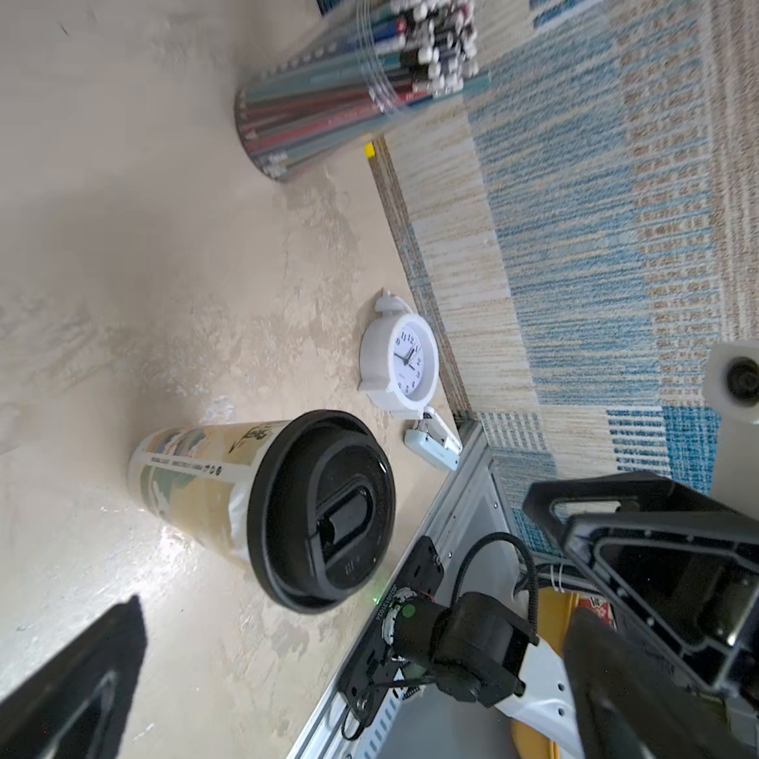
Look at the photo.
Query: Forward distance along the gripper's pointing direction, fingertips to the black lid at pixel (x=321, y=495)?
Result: 89 mm or so.
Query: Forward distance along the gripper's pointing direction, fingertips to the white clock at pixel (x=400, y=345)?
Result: 402 mm or so.
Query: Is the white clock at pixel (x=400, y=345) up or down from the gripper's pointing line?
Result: It's down in the gripper's frame.
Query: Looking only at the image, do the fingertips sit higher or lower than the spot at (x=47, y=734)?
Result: In the image, the fingertips appear higher than the spot at (x=47, y=734).
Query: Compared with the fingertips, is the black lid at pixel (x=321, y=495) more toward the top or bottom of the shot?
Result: The black lid at pixel (x=321, y=495) is closer to the top edge than the fingertips.
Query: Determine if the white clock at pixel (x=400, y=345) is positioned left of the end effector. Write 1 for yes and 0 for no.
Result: 0
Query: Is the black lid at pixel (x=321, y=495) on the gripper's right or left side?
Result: That's left.
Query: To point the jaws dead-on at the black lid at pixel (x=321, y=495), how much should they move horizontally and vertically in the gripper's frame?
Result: It's 15 mm to the left and 41 mm down.
